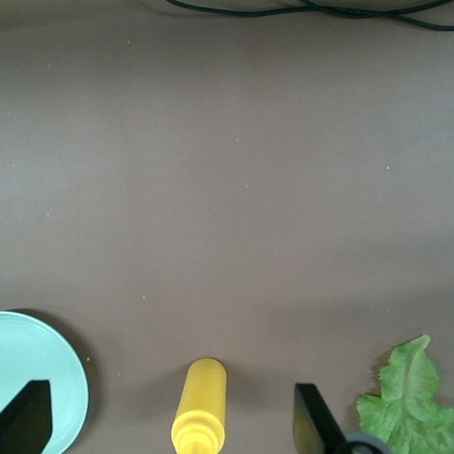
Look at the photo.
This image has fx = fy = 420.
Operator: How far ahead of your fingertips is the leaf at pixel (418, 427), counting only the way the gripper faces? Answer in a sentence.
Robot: The leaf at pixel (418, 427) lies ahead of the gripper tips, along the gripper axis, by 11.5 in.
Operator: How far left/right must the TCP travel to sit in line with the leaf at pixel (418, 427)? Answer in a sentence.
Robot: The lateral move that lines the hand up with the leaf at pixel (418, 427) is 10.4 in to the right.
